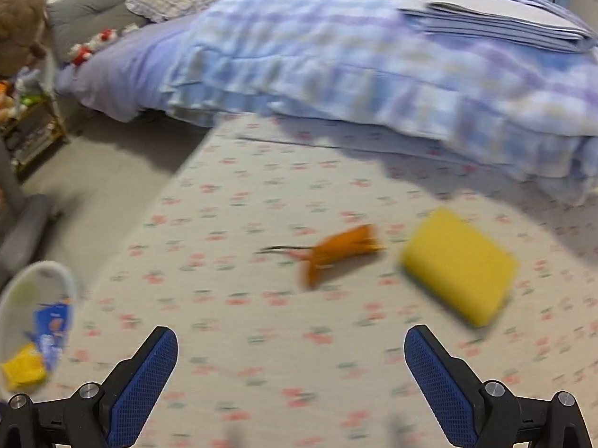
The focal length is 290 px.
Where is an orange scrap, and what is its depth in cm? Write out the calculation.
Pixel: (337, 254)
Edges: (305, 269), (375, 232)
Span in pixels = √((375 - 305)² + (269 - 232)²) = 79 px
Physical span ≈ 6.2 cm
Distance from the camera = focal length · physical span / span in pixels = 290 · 6.2 / 79 = 22.8 cm
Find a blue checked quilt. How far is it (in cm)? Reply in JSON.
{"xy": [385, 57], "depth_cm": 23.4}
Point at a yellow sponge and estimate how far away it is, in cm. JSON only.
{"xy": [460, 266], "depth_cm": 18.1}
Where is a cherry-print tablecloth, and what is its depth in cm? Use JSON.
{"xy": [243, 318], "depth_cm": 20.9}
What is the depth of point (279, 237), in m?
0.249
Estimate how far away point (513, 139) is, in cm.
20.6
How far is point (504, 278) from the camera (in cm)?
17.0
